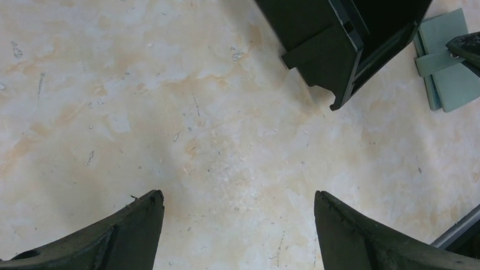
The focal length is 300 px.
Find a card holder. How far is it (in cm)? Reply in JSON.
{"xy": [457, 81], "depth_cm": 34.2}
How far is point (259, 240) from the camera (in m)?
0.261
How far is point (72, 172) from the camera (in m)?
0.205
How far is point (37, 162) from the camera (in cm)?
19.7
